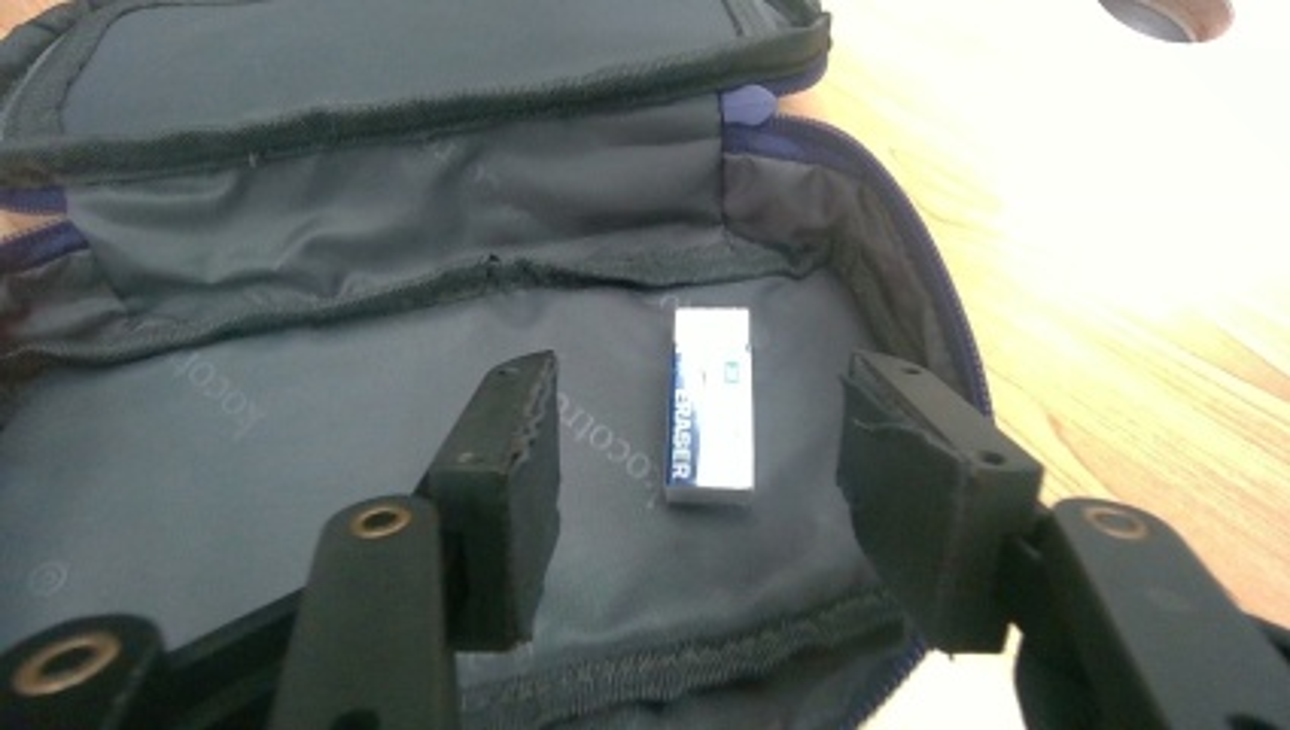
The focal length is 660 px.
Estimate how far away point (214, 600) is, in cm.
12.9
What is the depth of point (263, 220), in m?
0.158
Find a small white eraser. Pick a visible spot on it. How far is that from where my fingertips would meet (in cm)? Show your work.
Where the fingertips would meet: at (696, 402), depth ≈ 11.2 cm
Small white eraser: at (710, 415), depth ≈ 13.9 cm
Forward = object depth - fingertip depth = 13.9 - 11.2 = 2.7 cm
Right of the fingertips ≈ 0.5 cm
Down from the fingertips ≈ 0.4 cm
Total distance = √(forward² + right² + down²) = √(2.7² + 0.5² + 0.4²) = 2.8 cm
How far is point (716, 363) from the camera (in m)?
0.145
